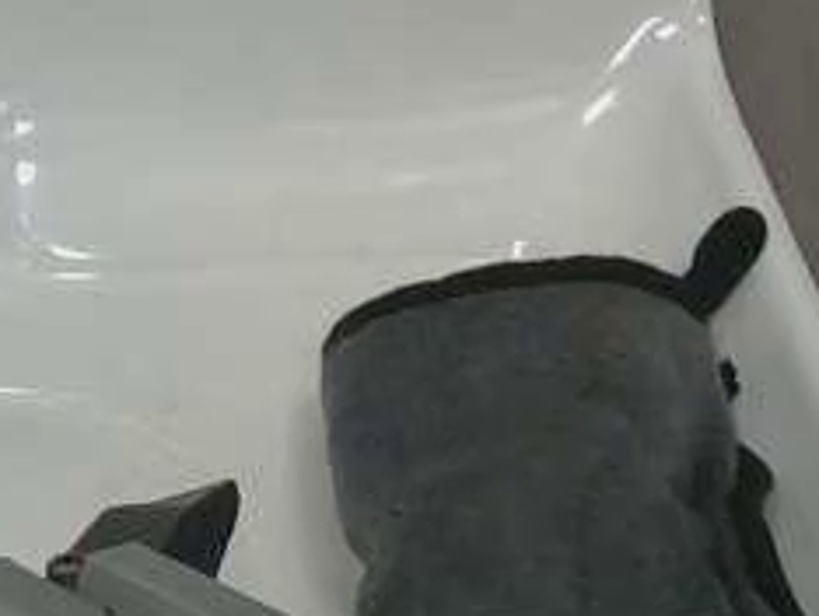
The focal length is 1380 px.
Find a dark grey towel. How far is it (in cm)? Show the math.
Pixel: (533, 470)
Endpoints: (330, 461), (737, 421)
Apparent span = √((737 − 330)² + (461 − 421)²) = 409 px
Physical span ≈ 8.9 cm
Distance from the camera = focal length × physical span ÷ apparent span = 1380 × 8.9 ÷ 409 = 30.0 cm
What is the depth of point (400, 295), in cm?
31.6
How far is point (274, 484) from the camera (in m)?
0.337
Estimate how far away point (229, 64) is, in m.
0.407
